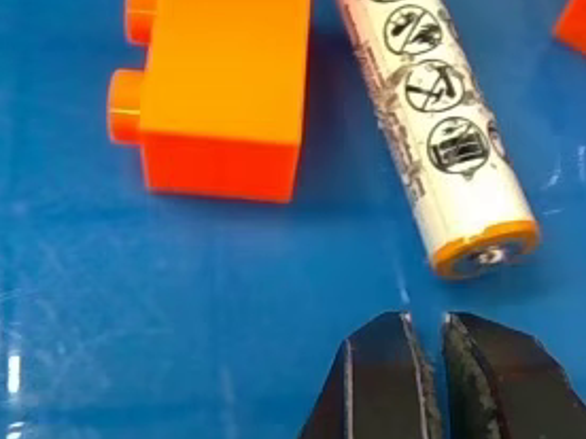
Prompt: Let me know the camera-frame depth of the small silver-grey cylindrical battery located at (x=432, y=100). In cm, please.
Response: About 12.0 cm.

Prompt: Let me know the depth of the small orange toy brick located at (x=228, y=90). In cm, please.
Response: About 11.2 cm.

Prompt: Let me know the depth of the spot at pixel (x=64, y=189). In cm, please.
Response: About 12.2 cm.

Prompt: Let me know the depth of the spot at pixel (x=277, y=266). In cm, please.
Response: About 11.9 cm.

